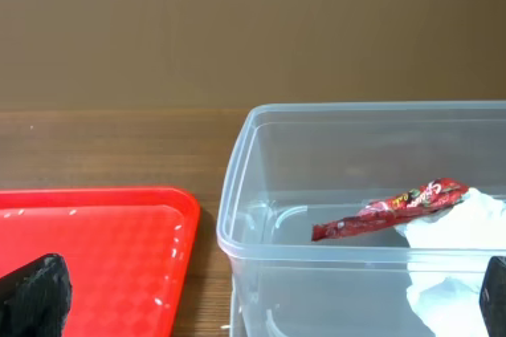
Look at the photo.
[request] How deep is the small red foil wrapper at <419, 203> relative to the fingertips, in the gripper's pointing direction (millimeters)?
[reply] 230mm along the approach axis.
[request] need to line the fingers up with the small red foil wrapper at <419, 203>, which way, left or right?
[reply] right
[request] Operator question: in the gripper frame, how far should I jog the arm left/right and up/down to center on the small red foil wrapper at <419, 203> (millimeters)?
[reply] You'd move 120mm to the right and 146mm down.
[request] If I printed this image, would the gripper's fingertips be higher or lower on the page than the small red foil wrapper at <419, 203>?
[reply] The gripper's fingertips are lower in the image.
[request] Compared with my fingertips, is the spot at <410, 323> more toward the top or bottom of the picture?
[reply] The spot at <410, 323> is nearer the bottom of the picture than the fingertips.
